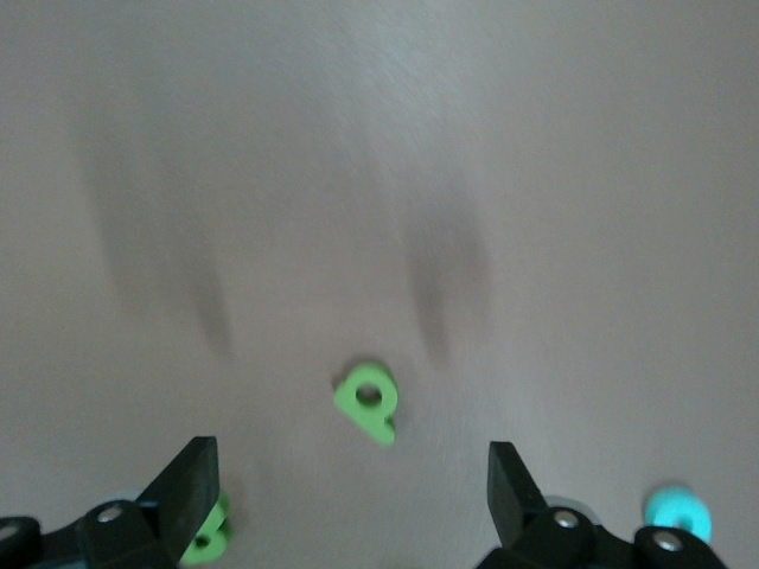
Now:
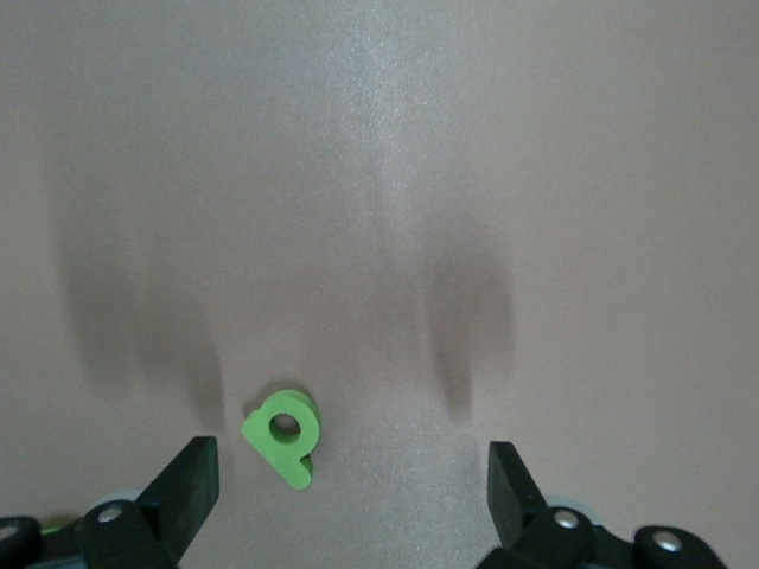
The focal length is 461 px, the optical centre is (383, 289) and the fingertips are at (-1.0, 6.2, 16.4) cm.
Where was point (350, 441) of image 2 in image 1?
[424, 400]
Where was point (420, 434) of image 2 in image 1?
[484, 389]
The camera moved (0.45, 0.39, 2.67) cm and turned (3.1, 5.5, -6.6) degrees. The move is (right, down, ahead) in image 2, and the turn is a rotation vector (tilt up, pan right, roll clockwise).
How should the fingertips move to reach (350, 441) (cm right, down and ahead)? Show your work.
In image 1: (424, 400)
Lens distortion: small, but the parallax is too slight for a reliable depth
Estimated depth ≈ 17.0 cm
Right of the camera = (x − centre x) × depth / focal length = (350 − 383) × 17.0 / 461 = -1.2 cm
Down from the camera = (y − centre y) × depth / focal length = (441 − 289) × 17.0 / 461 = 5.6 cm
Offset = (right, down, depth) − fingertips = (-1.2, 5.6, 17.0) − (-1.0, 6.2, 16.4) = (-0.2, -0.6, 0.6) cm
Would the fingertips close on that exact spot? maybe
